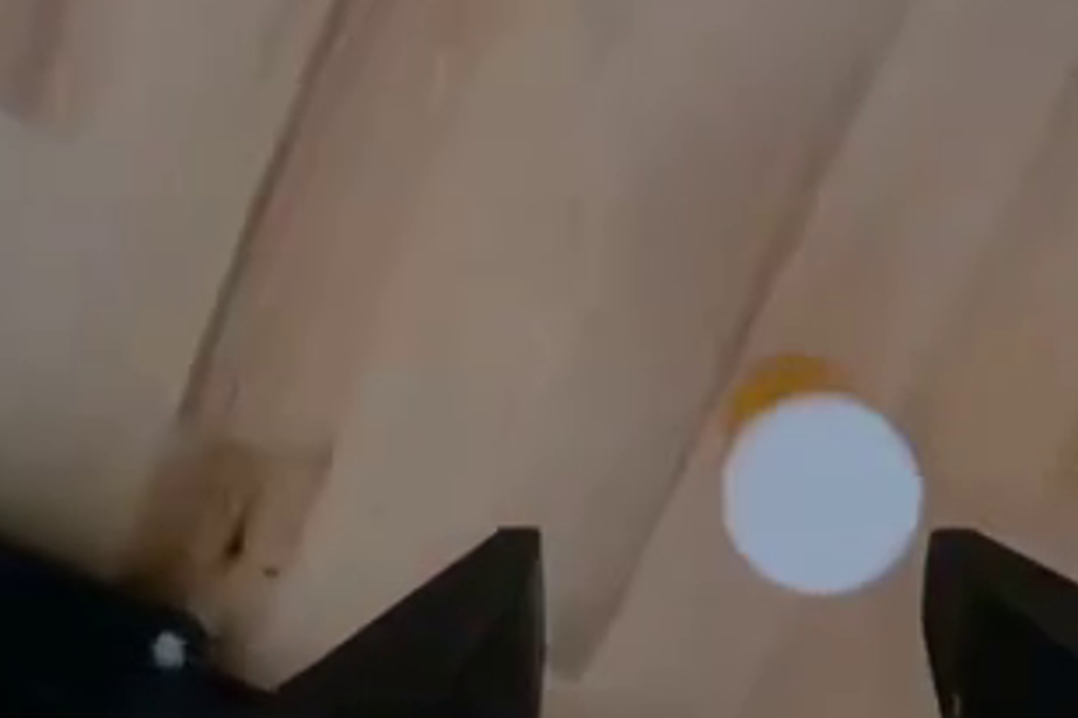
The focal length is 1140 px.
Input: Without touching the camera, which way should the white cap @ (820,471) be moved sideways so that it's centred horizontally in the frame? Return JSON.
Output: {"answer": "left"}
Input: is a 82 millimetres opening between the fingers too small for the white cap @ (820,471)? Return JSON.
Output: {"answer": false}
